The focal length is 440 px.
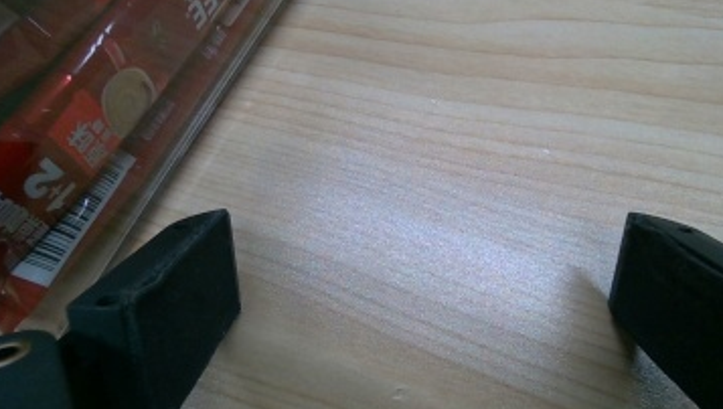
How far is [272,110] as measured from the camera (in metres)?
0.135

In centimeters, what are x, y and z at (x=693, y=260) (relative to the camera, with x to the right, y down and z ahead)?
(5.4, 0.9, 6.8)

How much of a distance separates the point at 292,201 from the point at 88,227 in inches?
1.87

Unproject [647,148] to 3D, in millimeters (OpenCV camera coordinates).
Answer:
(82, -16, 121)

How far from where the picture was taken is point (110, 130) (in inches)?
3.86

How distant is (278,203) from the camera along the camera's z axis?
121mm

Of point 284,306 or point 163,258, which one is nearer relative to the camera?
point 163,258

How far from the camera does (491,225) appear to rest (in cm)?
11.4

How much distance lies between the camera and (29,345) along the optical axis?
0.060m

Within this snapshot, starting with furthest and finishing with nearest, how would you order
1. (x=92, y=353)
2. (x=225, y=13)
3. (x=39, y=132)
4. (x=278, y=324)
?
(x=225, y=13)
(x=278, y=324)
(x=39, y=132)
(x=92, y=353)

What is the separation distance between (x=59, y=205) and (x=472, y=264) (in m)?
0.093

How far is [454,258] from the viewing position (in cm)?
11.0

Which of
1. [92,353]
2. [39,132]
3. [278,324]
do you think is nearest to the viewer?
[92,353]

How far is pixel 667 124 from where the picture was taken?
12.5 cm

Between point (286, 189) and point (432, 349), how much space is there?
5.7 centimetres

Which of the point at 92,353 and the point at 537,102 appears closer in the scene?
the point at 92,353

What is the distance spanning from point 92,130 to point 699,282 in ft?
0.379

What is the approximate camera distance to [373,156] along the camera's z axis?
0.411 ft

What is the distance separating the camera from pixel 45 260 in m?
0.096

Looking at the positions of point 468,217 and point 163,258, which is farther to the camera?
point 468,217

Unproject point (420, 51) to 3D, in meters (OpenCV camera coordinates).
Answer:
(0.019, -0.049, 0.143)

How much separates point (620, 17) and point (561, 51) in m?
0.028

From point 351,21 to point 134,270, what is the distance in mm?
113
